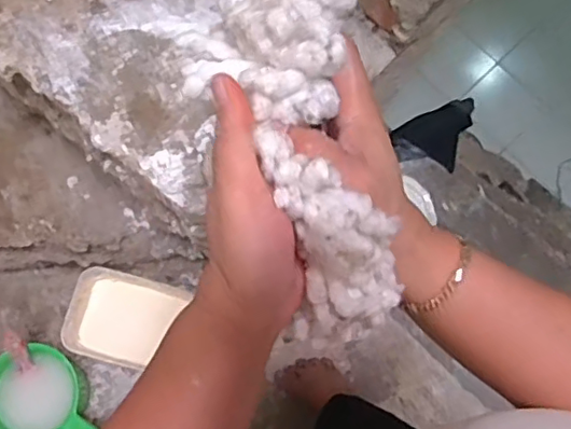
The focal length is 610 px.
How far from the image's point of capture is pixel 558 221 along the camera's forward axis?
2.015 meters

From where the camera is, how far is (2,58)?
24.62 inches

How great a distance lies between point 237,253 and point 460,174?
171.6 centimetres

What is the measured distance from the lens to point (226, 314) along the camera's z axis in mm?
282

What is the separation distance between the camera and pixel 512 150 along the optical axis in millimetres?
2560

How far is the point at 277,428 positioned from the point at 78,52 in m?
0.745

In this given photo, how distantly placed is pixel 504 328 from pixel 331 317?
3.79 inches

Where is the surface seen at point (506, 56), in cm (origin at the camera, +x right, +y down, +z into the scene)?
(85.1, -60.6, 245.6)

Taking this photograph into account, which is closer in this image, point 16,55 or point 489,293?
point 489,293

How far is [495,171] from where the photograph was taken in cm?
211.1

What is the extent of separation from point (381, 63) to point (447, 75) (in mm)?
1957

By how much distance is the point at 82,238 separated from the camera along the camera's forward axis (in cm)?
79.1

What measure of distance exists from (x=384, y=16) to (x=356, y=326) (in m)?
0.429

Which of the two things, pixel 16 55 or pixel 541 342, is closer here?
pixel 541 342

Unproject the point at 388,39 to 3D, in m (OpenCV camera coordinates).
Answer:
(0.107, -0.182, 0.659)

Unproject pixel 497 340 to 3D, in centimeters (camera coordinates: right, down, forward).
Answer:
(11.3, 6.7, 33.1)

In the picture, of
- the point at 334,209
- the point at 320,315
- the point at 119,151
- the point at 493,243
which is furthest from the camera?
the point at 493,243

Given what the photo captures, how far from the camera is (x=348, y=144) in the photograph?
0.322 meters

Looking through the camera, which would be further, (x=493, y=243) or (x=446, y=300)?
(x=493, y=243)

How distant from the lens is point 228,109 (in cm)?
27.6

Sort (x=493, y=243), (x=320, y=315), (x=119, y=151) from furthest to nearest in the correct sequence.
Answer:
1. (x=493, y=243)
2. (x=119, y=151)
3. (x=320, y=315)

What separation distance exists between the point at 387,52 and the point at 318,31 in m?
0.403

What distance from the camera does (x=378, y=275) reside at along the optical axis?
30.6 centimetres
